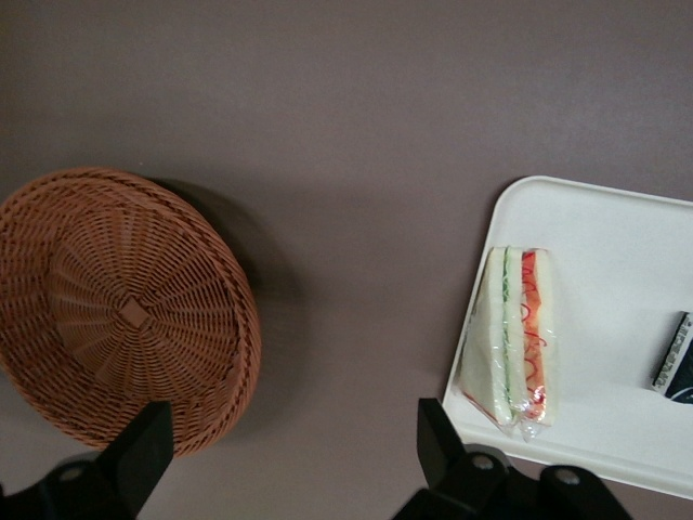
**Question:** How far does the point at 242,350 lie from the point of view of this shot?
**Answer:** 369 mm.

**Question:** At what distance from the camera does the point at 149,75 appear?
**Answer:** 381 mm.

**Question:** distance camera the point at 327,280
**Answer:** 406 mm.

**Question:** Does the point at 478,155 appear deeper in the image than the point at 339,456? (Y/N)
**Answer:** N.

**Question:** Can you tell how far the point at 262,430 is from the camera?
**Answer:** 464 mm.

